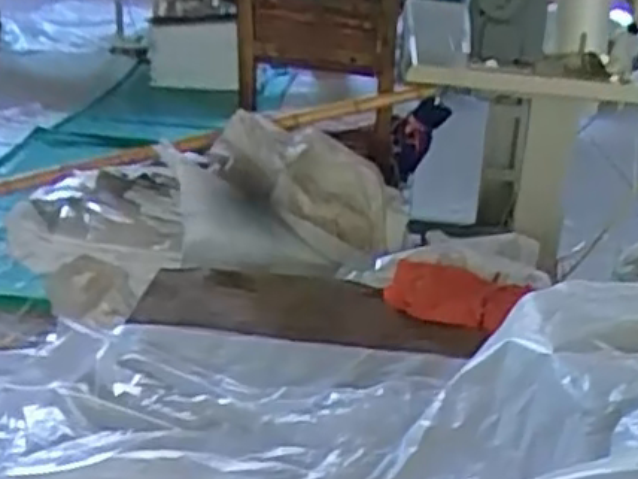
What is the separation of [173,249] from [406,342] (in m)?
0.55

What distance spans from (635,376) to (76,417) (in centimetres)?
71.6

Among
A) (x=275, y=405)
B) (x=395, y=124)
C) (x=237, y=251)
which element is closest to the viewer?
(x=275, y=405)

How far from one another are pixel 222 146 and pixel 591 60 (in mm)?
866

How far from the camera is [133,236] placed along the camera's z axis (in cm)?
178.9

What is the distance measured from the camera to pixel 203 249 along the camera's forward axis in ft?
5.53

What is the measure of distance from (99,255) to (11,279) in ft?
2.62

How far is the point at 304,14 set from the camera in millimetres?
2234

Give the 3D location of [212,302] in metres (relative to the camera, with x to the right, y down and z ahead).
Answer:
(-0.166, 0.102, 1.443)

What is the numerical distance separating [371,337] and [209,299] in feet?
0.90

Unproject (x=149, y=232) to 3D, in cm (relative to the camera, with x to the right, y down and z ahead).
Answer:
(-32.0, -1.1, 177.7)

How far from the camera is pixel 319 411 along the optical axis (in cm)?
106.3

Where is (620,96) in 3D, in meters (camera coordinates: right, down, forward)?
(0.687, -0.327, 1.950)

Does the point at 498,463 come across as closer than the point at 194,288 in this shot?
Yes

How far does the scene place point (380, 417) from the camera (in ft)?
3.38

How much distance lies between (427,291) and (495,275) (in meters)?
0.15

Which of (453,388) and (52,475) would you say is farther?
(52,475)

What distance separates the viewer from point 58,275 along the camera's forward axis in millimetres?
1837

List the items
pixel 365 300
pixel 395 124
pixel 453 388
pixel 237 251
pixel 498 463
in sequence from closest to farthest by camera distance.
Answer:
pixel 498 463
pixel 453 388
pixel 365 300
pixel 237 251
pixel 395 124

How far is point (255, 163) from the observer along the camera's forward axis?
80.30 inches

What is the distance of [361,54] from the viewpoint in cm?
212.5

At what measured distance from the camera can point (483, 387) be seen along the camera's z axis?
0.78 m

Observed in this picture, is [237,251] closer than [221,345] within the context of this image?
No
